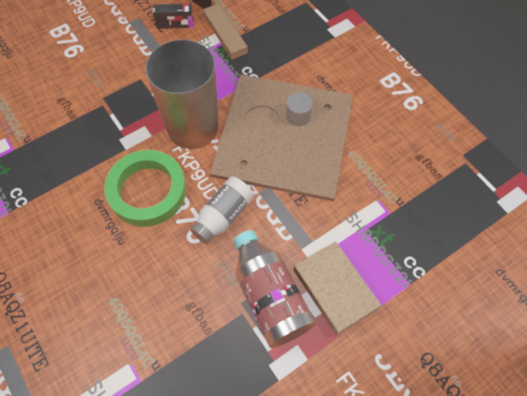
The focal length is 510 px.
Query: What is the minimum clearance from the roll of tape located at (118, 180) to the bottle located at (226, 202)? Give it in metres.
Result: 0.035
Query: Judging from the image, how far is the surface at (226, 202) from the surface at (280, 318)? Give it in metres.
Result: 0.173
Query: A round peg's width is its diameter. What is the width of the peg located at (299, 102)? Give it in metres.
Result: 0.038
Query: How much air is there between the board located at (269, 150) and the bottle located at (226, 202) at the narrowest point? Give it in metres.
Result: 0.011
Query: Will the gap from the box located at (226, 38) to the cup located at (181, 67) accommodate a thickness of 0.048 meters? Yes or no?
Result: yes
